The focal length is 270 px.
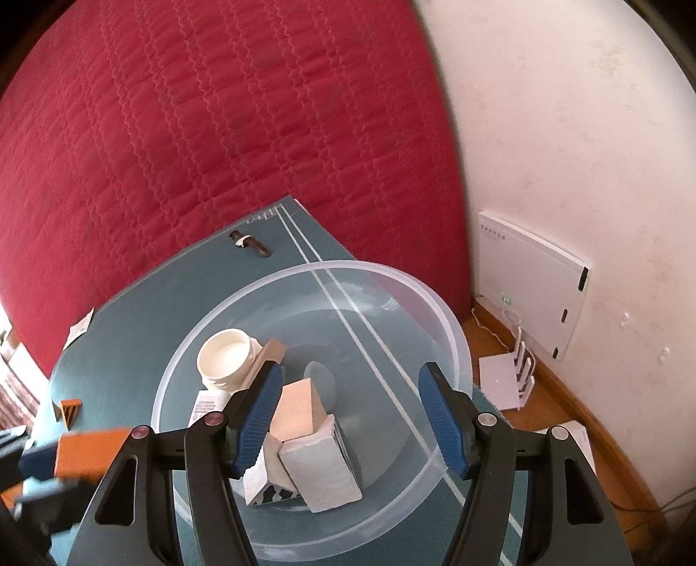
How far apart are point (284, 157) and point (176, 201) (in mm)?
274

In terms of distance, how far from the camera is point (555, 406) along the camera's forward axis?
63.1 cm

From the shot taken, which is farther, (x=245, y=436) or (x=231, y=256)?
(x=231, y=256)

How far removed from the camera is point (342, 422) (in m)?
0.156

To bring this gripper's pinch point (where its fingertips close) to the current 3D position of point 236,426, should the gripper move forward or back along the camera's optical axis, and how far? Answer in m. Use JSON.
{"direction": "back", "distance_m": 0.054}

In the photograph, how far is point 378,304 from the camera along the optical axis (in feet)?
0.712

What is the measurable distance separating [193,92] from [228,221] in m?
0.335

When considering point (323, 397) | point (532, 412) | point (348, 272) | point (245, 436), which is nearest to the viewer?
point (245, 436)

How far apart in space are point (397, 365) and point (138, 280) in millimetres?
669

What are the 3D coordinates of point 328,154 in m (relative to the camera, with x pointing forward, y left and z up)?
(0.574, 0.046, 0.329)

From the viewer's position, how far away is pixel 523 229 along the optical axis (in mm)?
596

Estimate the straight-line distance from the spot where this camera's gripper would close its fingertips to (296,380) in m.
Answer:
0.077

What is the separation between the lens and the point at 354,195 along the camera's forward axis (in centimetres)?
64.3

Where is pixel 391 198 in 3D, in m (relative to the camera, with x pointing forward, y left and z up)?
(0.679, -0.116, 0.253)

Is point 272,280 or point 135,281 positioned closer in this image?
point 272,280

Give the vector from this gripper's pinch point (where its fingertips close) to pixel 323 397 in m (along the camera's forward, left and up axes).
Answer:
(0.045, 0.017, -0.034)

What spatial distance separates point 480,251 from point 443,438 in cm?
87.0

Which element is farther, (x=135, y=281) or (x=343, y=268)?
(x=135, y=281)

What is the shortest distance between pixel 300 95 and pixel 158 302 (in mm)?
519

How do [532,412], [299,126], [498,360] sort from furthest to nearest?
[498,360] → [532,412] → [299,126]

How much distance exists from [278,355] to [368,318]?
0.077 meters

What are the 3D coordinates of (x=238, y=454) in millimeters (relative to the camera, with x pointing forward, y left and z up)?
(67, 33, -49)

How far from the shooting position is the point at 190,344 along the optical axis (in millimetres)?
205

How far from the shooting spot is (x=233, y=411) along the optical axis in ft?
0.270

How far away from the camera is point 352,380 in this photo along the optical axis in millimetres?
179

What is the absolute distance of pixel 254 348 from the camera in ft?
0.638

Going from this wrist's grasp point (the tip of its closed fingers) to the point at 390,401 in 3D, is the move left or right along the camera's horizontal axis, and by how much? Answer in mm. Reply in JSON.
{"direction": "right", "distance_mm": 26}
